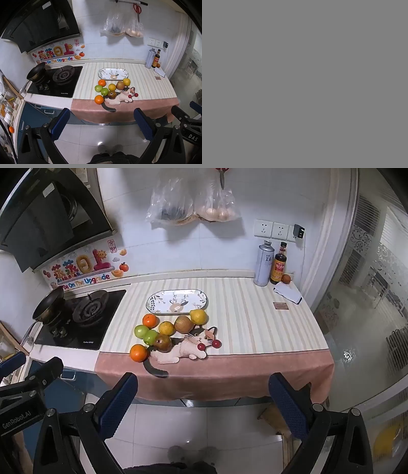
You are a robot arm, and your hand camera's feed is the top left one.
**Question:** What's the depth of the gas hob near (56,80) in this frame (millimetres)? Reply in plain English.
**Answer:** Roughly 663 mm.

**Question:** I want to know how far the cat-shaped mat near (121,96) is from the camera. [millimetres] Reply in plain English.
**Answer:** Maybe 567 mm.

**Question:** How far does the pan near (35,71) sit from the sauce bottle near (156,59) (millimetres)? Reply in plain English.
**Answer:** Around 1500 mm, point to point.

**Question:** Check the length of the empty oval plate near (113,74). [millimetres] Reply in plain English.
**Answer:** About 286 mm, I think.

